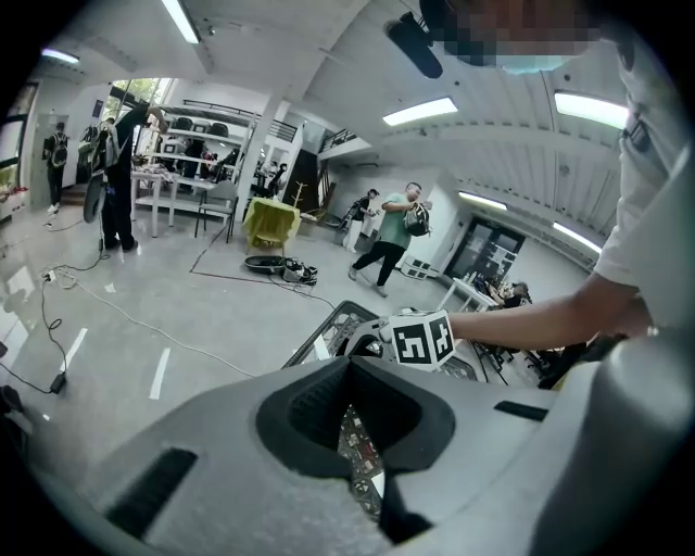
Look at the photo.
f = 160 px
Seen from the camera, pixel x=244, y=190 lies at a depth of 2.63 m.
Of pixel x=243, y=295 and pixel x=488, y=177, the camera is farther from pixel x=488, y=177.
The distance of pixel x=243, y=165 from pixel x=244, y=190 is about 0.47 m.
A straight line from pixel x=243, y=295 to pixel x=488, y=177 would be 4.47 m long.
Pixel x=237, y=252 is at a depth of 1.83 m.
